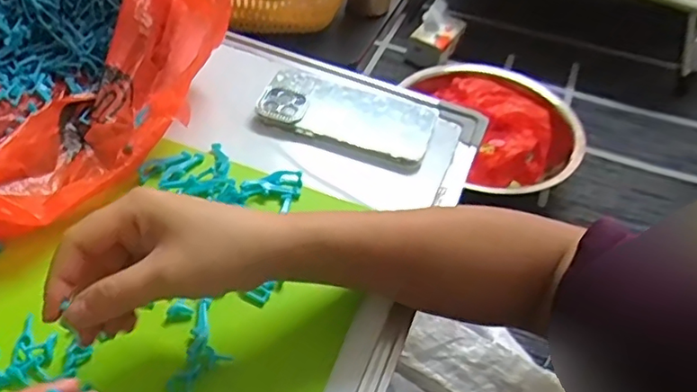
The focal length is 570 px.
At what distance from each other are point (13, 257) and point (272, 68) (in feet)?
0.998

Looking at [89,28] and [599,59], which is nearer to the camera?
[89,28]

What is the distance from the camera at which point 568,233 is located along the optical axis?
0.431m

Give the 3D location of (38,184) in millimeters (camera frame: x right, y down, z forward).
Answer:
(-247, -10, 423)

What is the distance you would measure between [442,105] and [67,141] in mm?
347

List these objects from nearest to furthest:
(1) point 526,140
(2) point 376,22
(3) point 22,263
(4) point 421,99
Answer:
(3) point 22,263 < (4) point 421,99 < (2) point 376,22 < (1) point 526,140

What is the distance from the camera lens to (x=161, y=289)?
0.965 ft

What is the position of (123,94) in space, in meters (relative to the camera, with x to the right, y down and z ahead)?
(-0.197, -0.089, 0.479)

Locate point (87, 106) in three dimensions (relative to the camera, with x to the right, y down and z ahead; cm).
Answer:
(-22.9, -7.9, 47.6)

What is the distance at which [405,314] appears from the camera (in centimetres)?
40.7

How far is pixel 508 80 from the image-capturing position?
1.231m

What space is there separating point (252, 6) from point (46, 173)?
14.79 inches

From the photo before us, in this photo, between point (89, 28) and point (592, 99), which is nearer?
point (89, 28)

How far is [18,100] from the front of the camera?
488 millimetres

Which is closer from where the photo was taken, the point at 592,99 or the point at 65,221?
the point at 65,221

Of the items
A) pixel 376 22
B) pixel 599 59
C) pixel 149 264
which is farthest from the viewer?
pixel 599 59

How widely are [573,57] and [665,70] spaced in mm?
193

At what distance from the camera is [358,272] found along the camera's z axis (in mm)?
371

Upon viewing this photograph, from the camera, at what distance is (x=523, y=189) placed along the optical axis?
1.034 meters

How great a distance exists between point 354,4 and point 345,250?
1.946 feet

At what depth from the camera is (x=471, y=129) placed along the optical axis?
560 millimetres

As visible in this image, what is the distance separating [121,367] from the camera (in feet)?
1.159

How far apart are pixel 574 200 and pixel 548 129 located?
156mm
